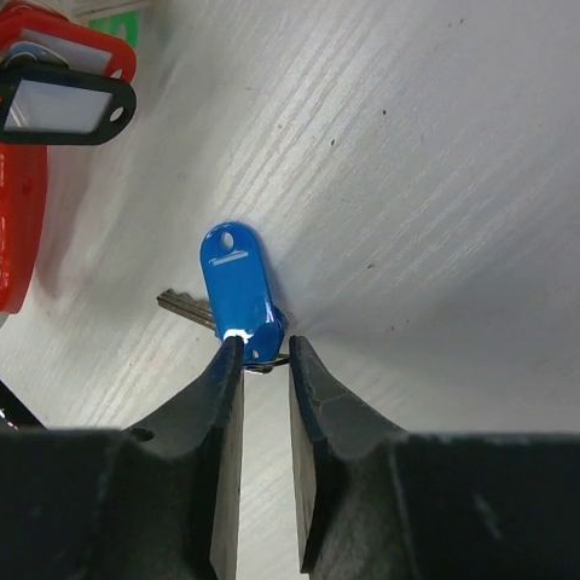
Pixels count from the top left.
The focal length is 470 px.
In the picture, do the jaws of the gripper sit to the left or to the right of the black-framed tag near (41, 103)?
right
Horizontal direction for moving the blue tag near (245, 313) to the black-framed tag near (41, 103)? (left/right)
left
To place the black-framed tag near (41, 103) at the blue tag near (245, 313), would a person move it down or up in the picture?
down
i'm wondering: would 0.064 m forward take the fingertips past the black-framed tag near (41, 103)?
yes
